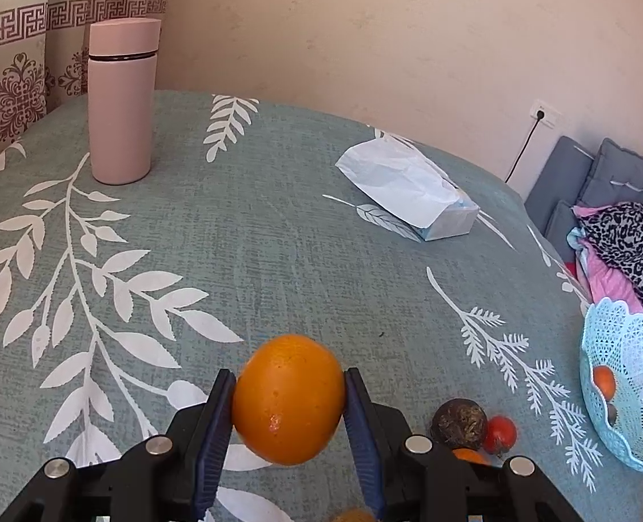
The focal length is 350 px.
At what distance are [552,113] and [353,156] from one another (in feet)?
4.904

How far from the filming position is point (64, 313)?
181 millimetres

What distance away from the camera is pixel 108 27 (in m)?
0.200

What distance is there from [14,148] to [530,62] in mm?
1627

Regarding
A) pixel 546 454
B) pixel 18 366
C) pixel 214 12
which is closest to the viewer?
pixel 18 366

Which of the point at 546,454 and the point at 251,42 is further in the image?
the point at 251,42

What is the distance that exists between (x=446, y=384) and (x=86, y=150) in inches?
16.84

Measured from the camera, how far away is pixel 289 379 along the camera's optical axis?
0.332 ft

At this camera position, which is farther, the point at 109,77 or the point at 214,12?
the point at 214,12

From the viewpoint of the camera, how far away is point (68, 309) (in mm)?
184

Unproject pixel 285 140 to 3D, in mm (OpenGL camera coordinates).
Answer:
(-44, 154, -431)

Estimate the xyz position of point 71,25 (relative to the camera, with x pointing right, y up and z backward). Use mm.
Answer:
(-378, 390, -356)

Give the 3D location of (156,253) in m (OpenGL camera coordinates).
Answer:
(-0.123, 0.007, -0.244)

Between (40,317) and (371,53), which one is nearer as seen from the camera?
(40,317)

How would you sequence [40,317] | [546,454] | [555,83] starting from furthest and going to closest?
[555,83], [546,454], [40,317]

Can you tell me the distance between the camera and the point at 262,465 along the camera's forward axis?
0.525ft

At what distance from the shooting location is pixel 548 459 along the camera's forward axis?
20.5cm

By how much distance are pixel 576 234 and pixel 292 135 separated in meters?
1.485

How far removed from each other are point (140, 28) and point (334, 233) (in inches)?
9.98

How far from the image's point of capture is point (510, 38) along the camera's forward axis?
102.9 cm

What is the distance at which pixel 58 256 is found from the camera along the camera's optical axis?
0.208 metres

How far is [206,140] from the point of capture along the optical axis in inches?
15.34

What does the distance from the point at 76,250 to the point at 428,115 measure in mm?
1300
